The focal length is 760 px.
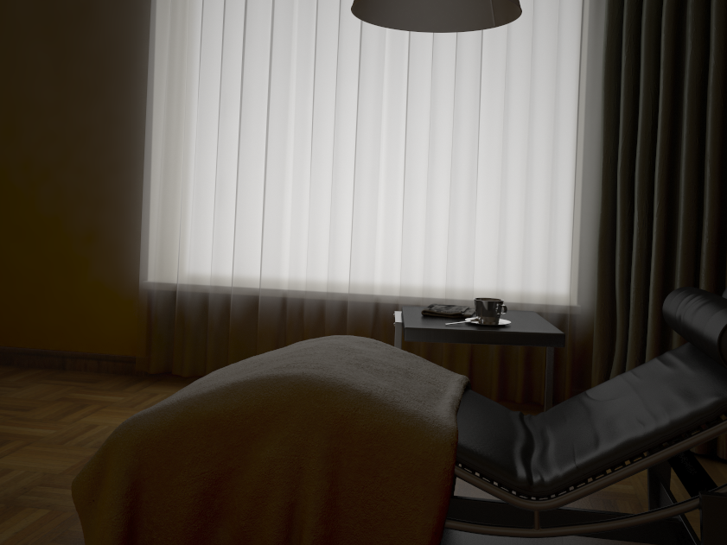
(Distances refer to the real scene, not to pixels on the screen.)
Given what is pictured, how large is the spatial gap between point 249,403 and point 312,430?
0.15 meters

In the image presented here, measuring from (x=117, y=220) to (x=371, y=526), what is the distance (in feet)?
8.60

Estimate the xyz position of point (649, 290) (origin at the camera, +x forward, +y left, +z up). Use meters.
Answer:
(3.07, -1.15, -0.07)

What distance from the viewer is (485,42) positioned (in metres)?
3.37

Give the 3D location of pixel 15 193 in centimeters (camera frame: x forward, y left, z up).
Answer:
(393, 179, 41)

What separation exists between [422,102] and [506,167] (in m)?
0.49

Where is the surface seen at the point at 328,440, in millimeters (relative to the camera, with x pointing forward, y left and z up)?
(1682, 75, -363)

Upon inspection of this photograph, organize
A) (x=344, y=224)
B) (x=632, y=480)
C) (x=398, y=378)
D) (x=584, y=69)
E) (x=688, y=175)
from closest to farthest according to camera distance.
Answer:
(x=398, y=378)
(x=632, y=480)
(x=688, y=175)
(x=584, y=69)
(x=344, y=224)

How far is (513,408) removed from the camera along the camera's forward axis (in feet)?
11.5

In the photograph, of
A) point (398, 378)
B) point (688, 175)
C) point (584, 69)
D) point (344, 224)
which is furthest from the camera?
point (344, 224)

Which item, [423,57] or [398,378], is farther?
[423,57]

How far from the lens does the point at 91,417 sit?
3.13 metres

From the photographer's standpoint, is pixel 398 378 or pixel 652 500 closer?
pixel 398 378

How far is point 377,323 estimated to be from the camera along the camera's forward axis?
3576mm

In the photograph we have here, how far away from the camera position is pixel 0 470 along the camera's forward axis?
251 cm

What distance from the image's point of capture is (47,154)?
388 cm

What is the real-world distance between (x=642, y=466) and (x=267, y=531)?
0.80m

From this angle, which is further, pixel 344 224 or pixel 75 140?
pixel 75 140

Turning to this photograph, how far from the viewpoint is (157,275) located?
369 cm

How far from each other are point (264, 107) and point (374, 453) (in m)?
2.29

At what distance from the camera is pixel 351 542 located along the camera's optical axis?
1.69 meters

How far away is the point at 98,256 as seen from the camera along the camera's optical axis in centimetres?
387

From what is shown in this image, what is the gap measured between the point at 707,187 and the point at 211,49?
228 centimetres
